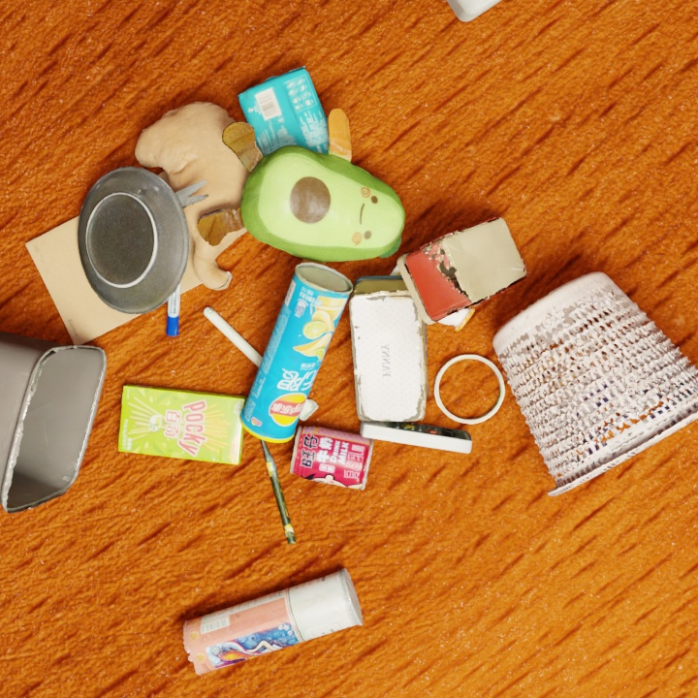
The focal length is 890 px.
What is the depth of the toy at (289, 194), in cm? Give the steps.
Opposite edges: (197, 222), (405, 222)
Physical size ≈ 24.2 cm
Size in the image = 405 - 197 = 208 px
Distance = focal length * physical size / size in the image = 890 * 24.2 / 208 = 103.5 cm
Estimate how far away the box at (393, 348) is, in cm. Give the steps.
Opposite edges: (383, 276), (395, 421)
Physical size ≈ 17.2 cm
Size in the image = sqrt((395 - 383)^2 + (421 - 276)^2) = 145 px
Distance = focal length * physical size / size in the image = 890 * 17.2 / 145 = 105.6 cm
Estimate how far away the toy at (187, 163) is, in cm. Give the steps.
Opposite edges: (150, 125), (229, 284)
Physical size ≈ 21.8 cm
Size in the image = sqrt((229 - 150)^2 + (284 - 125)^2) = 178 px
Distance = focal length * physical size / size in the image = 890 * 21.8 / 178 = 109.0 cm
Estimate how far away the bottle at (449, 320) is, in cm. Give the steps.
Opposite edges: (390, 273), (468, 322)
Physical size ≈ 11.1 cm
Size in the image = sqrt((468 - 390)^2 + (322 - 273)^2) = 92 px
Distance = focal length * physical size / size in the image = 890 * 11.1 / 92 = 107.4 cm
